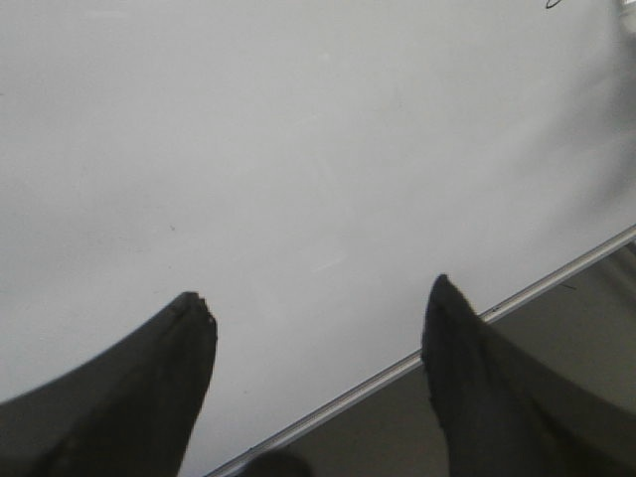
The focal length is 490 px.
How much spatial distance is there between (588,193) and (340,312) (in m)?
0.27

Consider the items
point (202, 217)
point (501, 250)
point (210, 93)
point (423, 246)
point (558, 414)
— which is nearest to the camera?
point (558, 414)

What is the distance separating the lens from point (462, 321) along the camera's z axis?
0.324 feet

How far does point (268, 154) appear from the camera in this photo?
352mm

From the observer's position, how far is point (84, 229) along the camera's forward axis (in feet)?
1.05

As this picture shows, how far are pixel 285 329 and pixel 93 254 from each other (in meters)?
0.16

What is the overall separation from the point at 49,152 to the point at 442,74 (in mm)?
282

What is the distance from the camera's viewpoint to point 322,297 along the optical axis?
0.41 meters

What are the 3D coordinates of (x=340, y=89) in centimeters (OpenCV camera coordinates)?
(1.6, -9.2, 35.5)

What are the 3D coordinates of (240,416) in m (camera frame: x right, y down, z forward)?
(-0.067, 0.173, 0.422)

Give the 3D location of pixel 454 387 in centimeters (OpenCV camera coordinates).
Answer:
(2.7, 3.4, 9.9)

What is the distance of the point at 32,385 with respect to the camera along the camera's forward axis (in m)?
0.34

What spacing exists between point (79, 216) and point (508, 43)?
0.34m

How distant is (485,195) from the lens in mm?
436

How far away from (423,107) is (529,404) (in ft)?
1.10

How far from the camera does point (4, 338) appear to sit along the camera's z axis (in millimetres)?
325

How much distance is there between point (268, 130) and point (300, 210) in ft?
0.22

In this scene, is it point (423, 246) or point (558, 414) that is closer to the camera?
point (558, 414)

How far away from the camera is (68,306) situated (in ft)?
1.10

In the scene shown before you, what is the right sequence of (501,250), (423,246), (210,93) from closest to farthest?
(210,93) → (423,246) → (501,250)

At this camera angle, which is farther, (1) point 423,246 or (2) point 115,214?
(1) point 423,246

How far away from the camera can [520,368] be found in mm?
81

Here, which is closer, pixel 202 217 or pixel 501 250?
pixel 202 217
